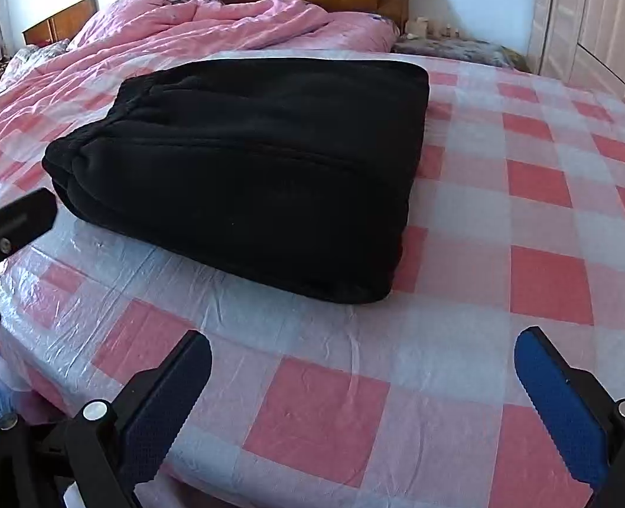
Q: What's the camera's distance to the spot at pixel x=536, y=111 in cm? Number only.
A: 34.6
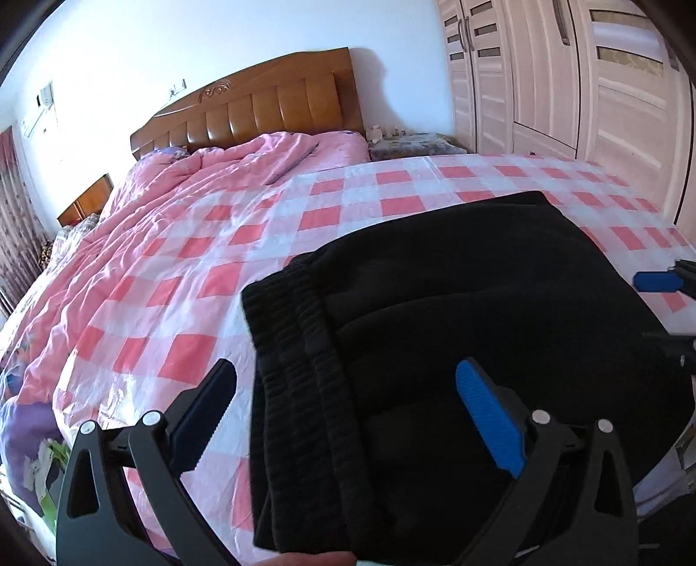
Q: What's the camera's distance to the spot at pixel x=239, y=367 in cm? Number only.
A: 20.6
